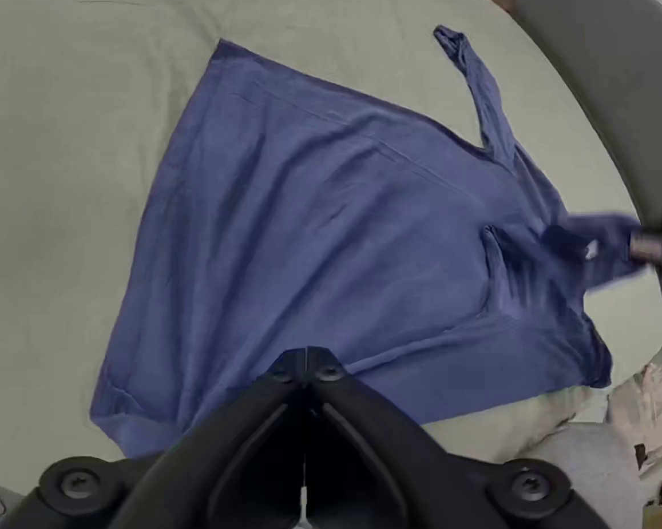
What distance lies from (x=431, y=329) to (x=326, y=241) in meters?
0.122

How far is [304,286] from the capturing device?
0.248m

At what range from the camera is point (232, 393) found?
0.203 meters

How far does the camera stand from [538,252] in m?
0.369

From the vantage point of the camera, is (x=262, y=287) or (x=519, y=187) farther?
(x=519, y=187)

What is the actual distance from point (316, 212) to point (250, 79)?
0.169 meters

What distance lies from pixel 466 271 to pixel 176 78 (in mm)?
360

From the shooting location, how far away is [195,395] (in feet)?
0.630

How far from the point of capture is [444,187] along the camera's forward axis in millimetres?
353

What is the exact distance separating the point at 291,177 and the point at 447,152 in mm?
218

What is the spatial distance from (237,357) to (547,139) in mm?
692

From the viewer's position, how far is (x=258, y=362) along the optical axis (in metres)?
0.217

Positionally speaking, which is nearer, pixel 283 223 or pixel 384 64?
pixel 283 223

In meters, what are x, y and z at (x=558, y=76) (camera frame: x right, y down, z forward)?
(0.848, -0.625, 0.857)

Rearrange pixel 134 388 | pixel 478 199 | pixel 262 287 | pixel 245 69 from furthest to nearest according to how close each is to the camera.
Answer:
1. pixel 478 199
2. pixel 245 69
3. pixel 262 287
4. pixel 134 388

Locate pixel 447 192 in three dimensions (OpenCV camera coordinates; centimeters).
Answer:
(13.5, -7.9, 35.3)

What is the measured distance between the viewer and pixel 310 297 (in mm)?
248

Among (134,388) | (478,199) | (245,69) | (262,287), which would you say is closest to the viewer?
(134,388)

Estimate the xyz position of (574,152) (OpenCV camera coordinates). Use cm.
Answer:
(58.1, -23.1, 60.1)

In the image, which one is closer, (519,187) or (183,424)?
(183,424)

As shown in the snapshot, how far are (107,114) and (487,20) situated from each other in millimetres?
1107

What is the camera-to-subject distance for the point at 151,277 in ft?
0.672

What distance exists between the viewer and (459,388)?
27.9cm
